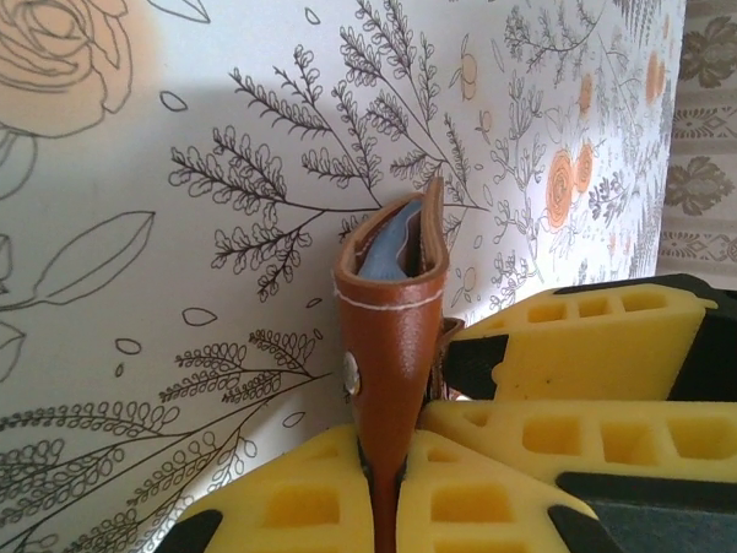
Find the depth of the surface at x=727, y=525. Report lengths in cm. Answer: 6.4
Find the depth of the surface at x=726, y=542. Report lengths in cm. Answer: 6.5
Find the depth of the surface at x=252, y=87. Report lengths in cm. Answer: 9.0
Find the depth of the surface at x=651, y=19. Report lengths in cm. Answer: 34.4
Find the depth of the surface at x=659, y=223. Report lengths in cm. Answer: 50.1
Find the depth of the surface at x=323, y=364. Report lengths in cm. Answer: 11.6
